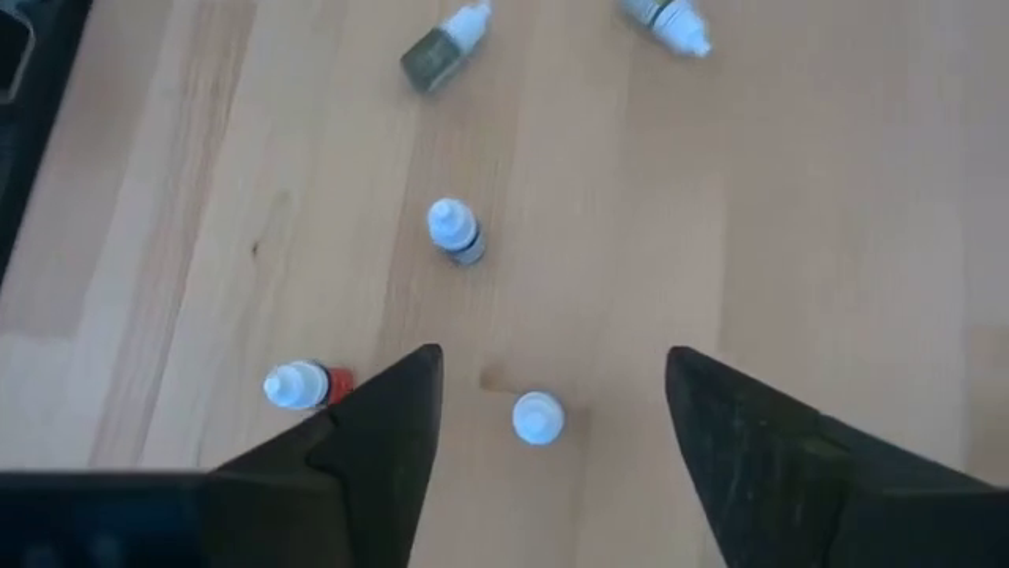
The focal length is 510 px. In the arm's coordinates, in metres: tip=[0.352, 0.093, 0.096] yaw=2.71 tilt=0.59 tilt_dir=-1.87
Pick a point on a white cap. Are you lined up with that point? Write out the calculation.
White cap: at (538, 412)
Spot straight below the gripper: (550, 385)
Error right in the image: about -0.004 m
Error up in the image: about -0.010 m
Image right, in the arm's axes = (cos(yaw), sin(yaw)) = (cos(2.71), sin(2.71)) = (-0.908, 0.418)
Image up, in the arm's axes = (-sin(yaw), cos(yaw)) = (-0.418, -0.908)
Move = error right * image right + error up * image up = -0.004 * (-0.908, 0.418) + (-0.010) * (-0.418, -0.908) = (0.008, 0.007) m
Goal = tip + move = (0.352, 0.093) + (0.008, 0.007) = (0.360, 0.100) m
Distance to move = sqrt(0.008^2 + 0.007^2) = 0.011 m
Lined up (within 0.02 m)? 0.011 < 0.02, so yes
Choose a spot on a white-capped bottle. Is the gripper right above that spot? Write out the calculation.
White-capped bottle: at (678, 33)
Spot straight below the gripper: (550, 385)
Error right in the image: about 0.058 m
Error up in the image: about 0.148 m
Image right, in the arm's axes = (cos(yaw), sin(yaw)) = (cos(2.71), sin(2.71)) = (-0.908, 0.418)
Image up, in the arm's axes = (-sin(yaw), cos(yaw)) = (-0.418, -0.908)
Move = error right * image right + error up * image up = 0.058 * (-0.908, 0.418) + 0.148 * (-0.418, -0.908) = (-0.115, -0.110) m
Goal = tip + move = (0.352, 0.093) + (-0.115, -0.110) = (0.237, -0.017) m
Distance to move = sqrt((-0.115)^2 + (-0.110)^2) = 0.159 m
Lined up (within 0.02 m)? 0.159 >= 0.02, so no
